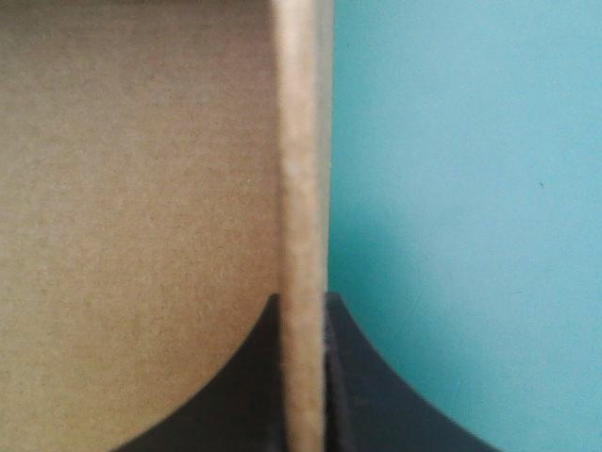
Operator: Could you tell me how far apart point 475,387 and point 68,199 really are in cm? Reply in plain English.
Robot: The vector from point 475,387 to point 68,199 has a length of 22.8 cm.
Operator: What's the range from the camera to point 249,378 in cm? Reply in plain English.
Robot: From where the picture was taken, point 249,378 is about 8.1 cm away.
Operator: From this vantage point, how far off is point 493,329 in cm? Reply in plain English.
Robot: The scene depth at point 493,329 is 26.9 cm.
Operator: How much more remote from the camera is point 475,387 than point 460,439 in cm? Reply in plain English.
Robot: Point 475,387 is more remote from the camera than point 460,439 by 20.1 cm.
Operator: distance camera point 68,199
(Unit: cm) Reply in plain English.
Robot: The distance between the lens and point 68,199 is 15.5 cm.
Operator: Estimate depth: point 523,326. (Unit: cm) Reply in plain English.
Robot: Point 523,326 is at a depth of 26.6 cm.
